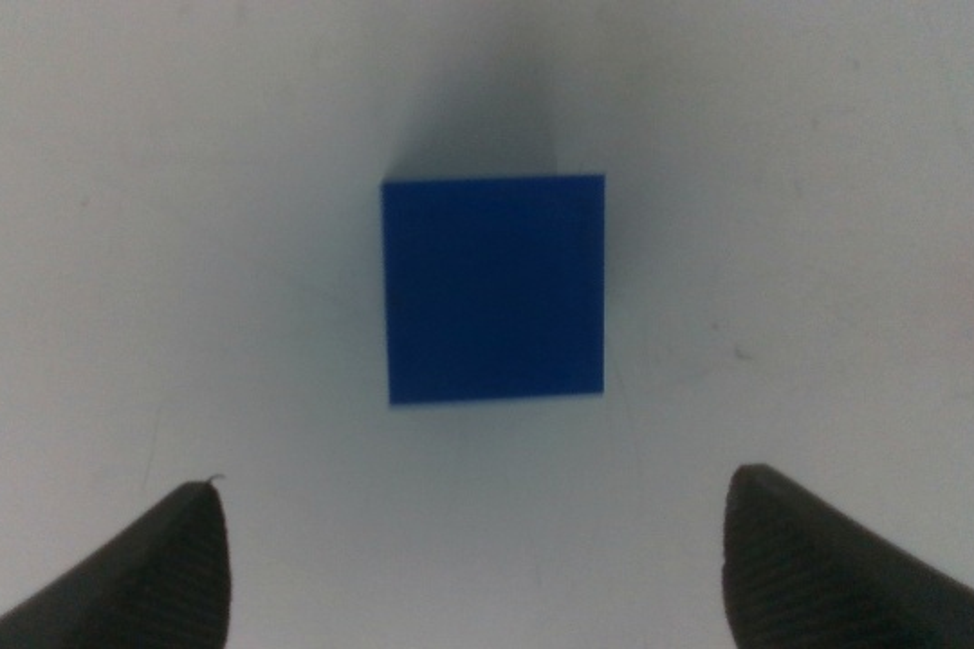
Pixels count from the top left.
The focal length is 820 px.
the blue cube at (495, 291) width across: 5 cm
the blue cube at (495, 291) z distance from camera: 19 cm
